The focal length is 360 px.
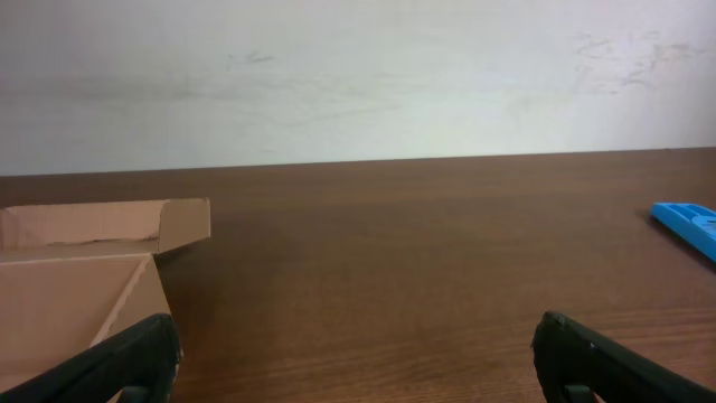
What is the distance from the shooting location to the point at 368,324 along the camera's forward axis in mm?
321

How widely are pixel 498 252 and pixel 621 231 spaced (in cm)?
17.9

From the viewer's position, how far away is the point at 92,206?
359 millimetres

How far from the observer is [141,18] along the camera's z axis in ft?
1.625

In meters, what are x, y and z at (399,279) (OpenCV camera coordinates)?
(0.042, 0.079, 0.374)

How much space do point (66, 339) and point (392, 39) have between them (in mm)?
528

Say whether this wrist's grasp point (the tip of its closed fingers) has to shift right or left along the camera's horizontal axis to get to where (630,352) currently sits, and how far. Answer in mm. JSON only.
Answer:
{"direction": "right", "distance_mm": 54}

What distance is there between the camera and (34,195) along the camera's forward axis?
51.8 centimetres

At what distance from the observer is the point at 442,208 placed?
1.645 feet

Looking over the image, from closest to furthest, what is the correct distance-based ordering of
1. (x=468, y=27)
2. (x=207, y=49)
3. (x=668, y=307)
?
(x=668, y=307)
(x=207, y=49)
(x=468, y=27)

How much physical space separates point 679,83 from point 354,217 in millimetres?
673

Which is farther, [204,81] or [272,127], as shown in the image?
[272,127]

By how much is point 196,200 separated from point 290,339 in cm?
15.7

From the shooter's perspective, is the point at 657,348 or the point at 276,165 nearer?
the point at 657,348

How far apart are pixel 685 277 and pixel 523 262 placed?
0.166 metres

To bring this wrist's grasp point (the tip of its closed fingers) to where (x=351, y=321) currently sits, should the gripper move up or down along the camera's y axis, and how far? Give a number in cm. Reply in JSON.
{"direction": "down", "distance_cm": 7.2}

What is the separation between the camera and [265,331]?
0.312 m

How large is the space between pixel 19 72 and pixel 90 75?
0.088m

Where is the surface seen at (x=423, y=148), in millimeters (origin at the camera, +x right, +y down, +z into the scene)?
(116, -98, 655)

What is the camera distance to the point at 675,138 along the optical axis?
2.374 feet

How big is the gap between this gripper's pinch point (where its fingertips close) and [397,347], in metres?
0.225

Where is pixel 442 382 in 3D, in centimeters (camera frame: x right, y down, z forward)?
(6.3, 13.5, 27.2)

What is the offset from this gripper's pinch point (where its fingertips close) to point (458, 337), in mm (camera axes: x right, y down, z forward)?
(86, 81, 214)

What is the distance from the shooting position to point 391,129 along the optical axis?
0.628m

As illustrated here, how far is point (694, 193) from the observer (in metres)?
0.553

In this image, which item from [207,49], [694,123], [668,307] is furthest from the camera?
[694,123]

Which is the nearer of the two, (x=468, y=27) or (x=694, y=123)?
(x=468, y=27)
